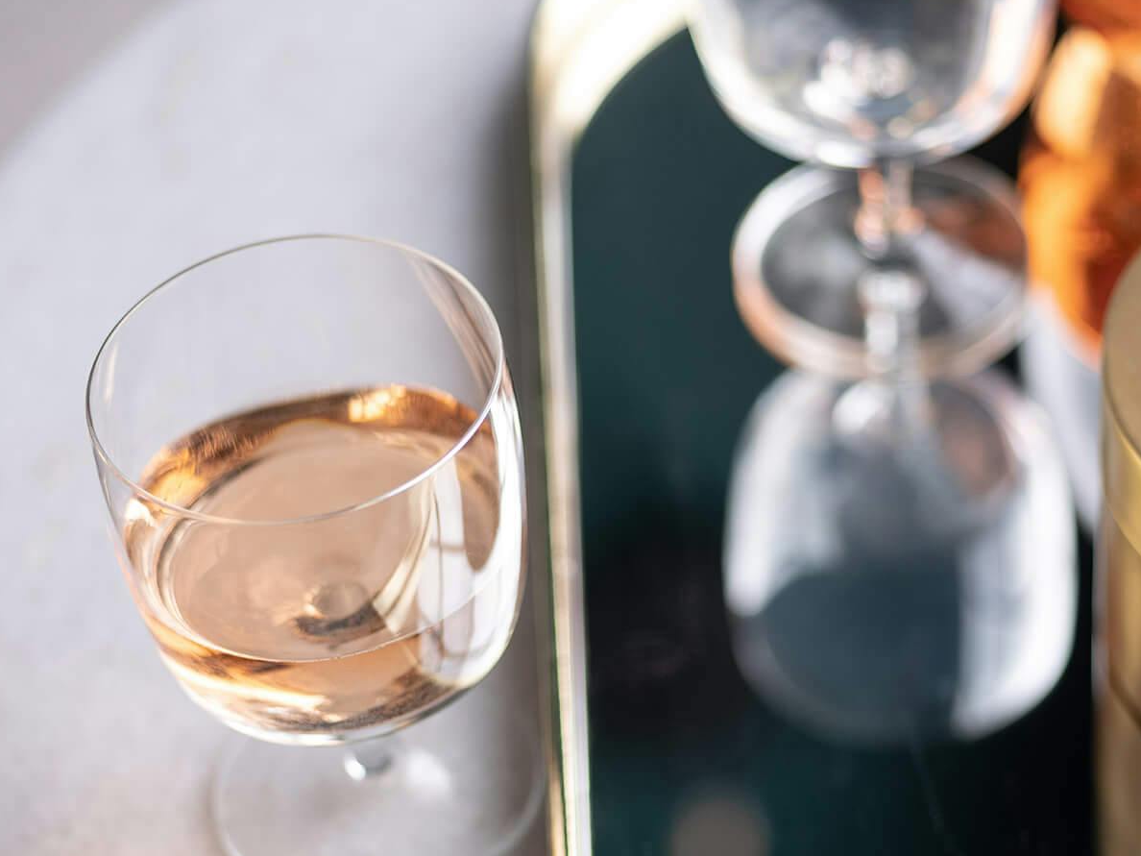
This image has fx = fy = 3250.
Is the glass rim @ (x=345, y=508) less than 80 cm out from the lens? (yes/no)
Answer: Yes.
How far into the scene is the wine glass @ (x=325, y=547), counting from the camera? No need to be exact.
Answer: 58 cm.
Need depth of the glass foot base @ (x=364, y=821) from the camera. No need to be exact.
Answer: 65 cm.
